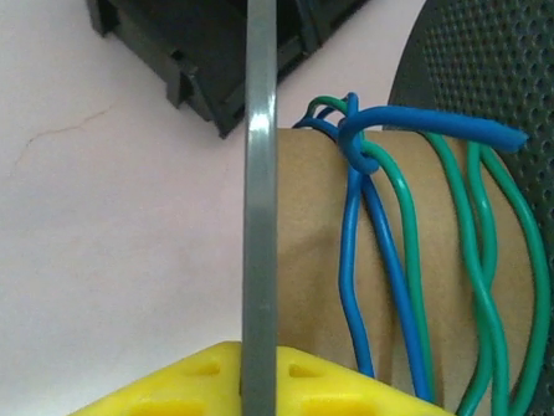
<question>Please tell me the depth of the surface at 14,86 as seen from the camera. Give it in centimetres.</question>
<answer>38.0</answer>
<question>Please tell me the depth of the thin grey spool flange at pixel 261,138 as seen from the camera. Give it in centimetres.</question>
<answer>5.8</answer>
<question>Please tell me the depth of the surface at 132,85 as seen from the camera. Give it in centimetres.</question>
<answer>40.2</answer>
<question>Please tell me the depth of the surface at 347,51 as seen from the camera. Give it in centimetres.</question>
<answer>45.6</answer>
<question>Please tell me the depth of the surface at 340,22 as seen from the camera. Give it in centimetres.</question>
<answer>42.8</answer>
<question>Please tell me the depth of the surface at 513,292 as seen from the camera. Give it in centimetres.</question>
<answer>11.2</answer>
